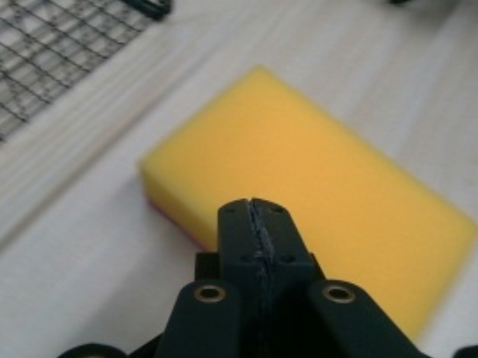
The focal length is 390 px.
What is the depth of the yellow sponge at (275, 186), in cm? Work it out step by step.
Real size ≈ 10.7 cm
Edge pixels: (186, 122), (437, 304)
Size in the image = sqrt((437 - 186)^2 + (304 - 122)^2) = 310 px
Depth = focal length * real size / size in the image = 390 * 10.7 / 310 = 13.5 cm
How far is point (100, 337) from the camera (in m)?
0.14
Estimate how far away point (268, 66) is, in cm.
20.4
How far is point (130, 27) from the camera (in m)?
0.21
